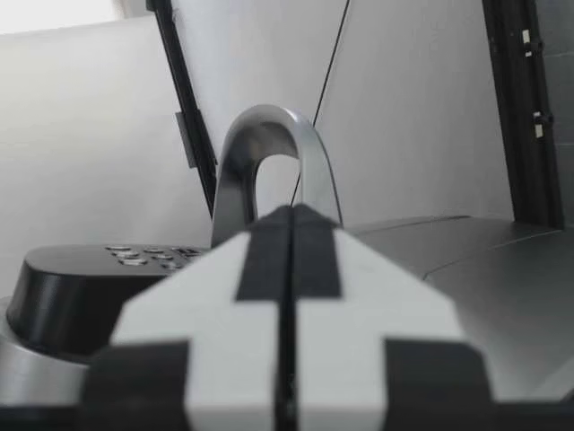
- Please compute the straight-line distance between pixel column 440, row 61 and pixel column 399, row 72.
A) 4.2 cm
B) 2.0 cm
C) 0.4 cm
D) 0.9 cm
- A
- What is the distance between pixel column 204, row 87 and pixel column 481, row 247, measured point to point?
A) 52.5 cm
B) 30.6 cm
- A
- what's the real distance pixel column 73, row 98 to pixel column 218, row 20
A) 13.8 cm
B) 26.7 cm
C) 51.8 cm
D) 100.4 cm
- B
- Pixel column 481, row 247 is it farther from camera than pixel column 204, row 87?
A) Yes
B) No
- B
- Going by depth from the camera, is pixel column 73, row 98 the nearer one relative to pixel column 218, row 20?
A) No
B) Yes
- A
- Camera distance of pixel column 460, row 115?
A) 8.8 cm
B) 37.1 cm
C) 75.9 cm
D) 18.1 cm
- B
